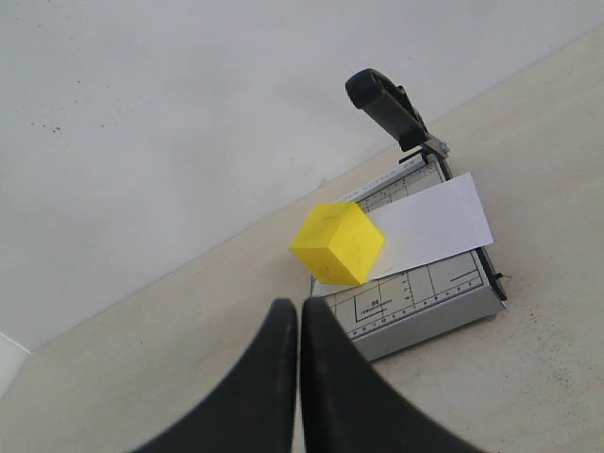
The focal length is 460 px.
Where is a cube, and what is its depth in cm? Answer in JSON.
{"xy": [338, 241], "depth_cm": 44.1}
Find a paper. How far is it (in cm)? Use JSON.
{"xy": [437, 224], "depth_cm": 45.5}
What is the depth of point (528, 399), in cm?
32.9
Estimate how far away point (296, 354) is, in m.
0.095
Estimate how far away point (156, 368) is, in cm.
67.6
